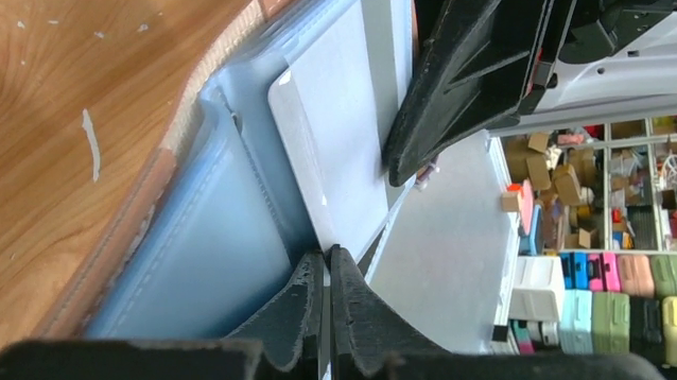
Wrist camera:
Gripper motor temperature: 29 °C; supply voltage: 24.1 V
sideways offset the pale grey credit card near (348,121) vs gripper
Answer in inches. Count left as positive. -0.2
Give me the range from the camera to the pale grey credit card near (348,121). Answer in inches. 4.7
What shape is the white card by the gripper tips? A rectangle with rounded corners.
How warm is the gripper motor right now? The gripper motor is at 29 °C.
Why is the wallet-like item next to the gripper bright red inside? It's light blue, not red.
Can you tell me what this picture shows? A black gripper holds the edge of a white card in a light blue wallet-like item on a wood-grain surface, with another black robotic part nearby and shelves of boxes and colourful cases in the background.
